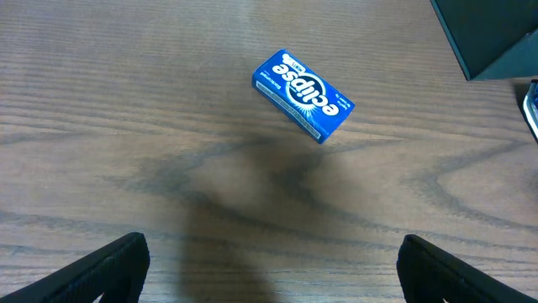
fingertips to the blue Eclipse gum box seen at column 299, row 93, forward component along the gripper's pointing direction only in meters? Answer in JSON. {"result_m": 0.137}
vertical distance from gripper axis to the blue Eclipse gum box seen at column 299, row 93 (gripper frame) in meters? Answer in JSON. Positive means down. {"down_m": -0.021}
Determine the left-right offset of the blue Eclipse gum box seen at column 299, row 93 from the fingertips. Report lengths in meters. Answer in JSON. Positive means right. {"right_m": 0.022}
